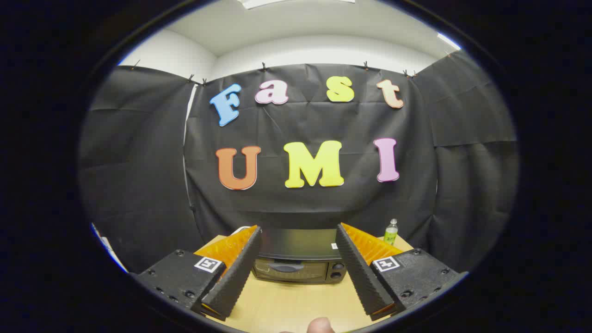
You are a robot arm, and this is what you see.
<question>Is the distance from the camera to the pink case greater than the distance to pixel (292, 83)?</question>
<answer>no pink case visible</answer>
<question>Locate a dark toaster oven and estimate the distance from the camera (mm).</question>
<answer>(298, 261), 383 mm</answer>
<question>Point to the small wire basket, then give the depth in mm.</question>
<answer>no small wire basket visible</answer>
